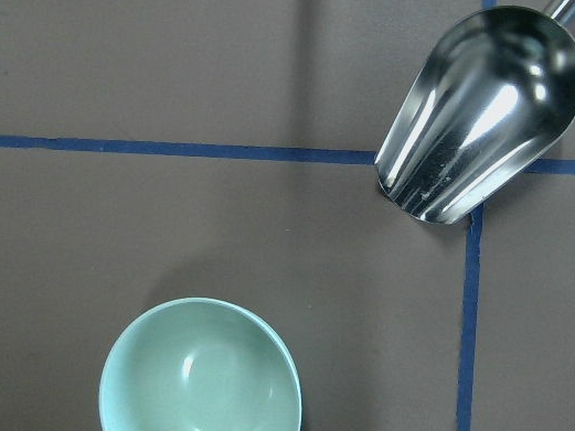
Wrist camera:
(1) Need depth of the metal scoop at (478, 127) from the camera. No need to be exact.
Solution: 33 cm
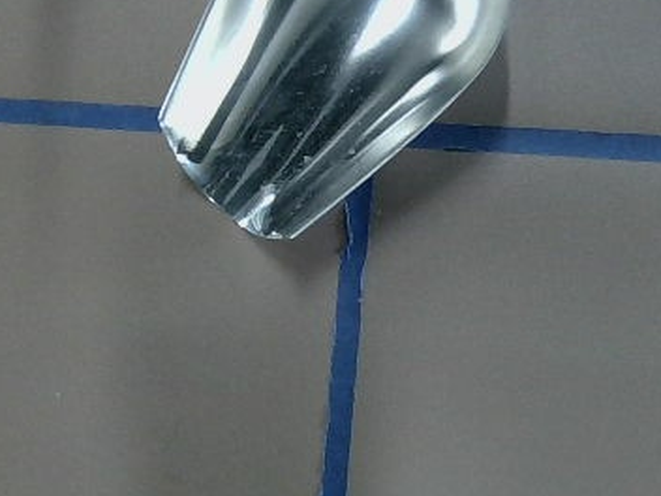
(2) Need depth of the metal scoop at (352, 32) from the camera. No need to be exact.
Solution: 31 cm
